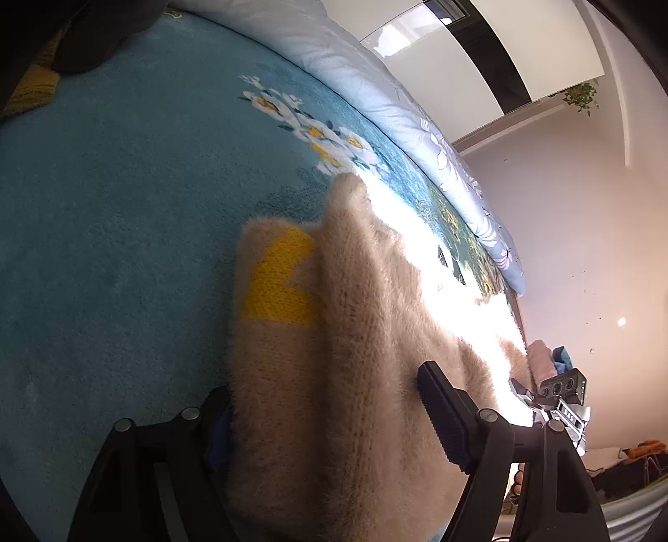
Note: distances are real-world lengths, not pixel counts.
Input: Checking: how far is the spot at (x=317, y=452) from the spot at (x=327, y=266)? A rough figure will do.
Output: 0.06m
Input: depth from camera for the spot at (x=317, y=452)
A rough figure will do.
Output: 0.07m
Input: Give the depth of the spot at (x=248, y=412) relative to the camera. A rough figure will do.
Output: 0.07m
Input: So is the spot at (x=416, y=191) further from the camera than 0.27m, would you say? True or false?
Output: true
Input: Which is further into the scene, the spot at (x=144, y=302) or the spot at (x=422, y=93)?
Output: the spot at (x=422, y=93)
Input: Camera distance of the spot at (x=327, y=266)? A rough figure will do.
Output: 0.09m
